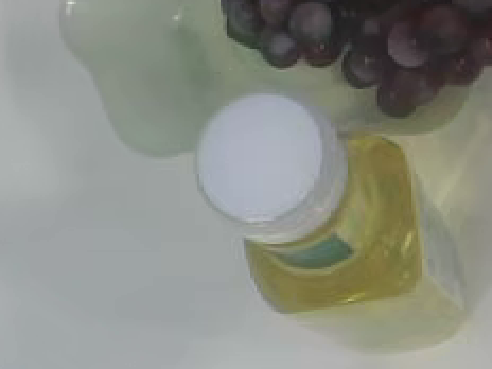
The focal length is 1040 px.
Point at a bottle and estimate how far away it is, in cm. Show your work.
Position in the image: (350, 253)
Edge pixels: (250, 271), (414, 177)
Apparent size = √((414 - 250)² + (271 - 177)²) = 189 px
Actual size ≈ 6.4 cm
Distance from the camera = focal length · actual size / apparent size = 1040 · 6.4 / 189 = 35.2 cm
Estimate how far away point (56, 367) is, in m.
0.515
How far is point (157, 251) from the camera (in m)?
0.516
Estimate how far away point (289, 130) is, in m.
0.285
